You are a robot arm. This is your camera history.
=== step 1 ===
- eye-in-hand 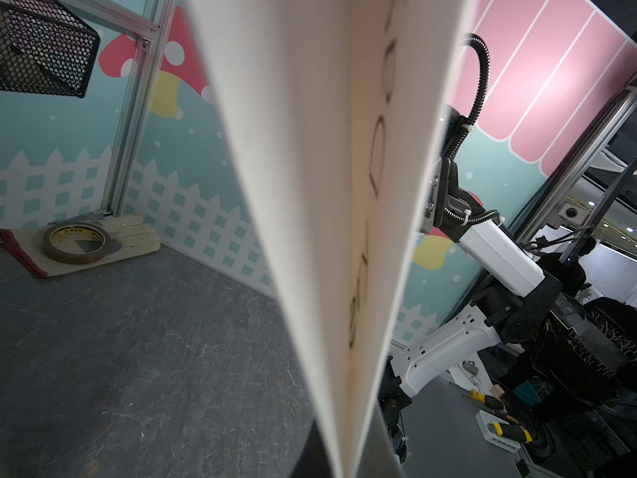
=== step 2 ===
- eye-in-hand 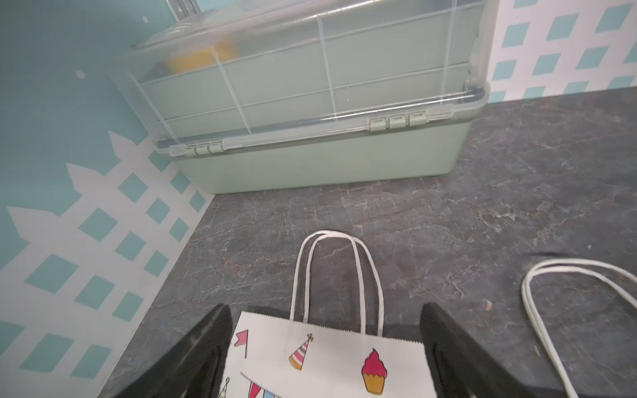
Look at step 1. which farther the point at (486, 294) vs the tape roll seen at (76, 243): tape roll seen at (76, 243)
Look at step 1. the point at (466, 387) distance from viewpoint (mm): 801
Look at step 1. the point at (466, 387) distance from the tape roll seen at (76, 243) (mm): 1067
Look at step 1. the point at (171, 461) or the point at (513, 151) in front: point at (171, 461)
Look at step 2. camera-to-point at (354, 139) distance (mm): 263
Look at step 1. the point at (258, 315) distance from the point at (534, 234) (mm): 740
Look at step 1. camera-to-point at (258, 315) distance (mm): 686
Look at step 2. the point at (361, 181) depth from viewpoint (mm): 324
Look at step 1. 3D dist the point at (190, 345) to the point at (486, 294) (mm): 552
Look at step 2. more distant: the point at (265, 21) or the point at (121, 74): point at (121, 74)
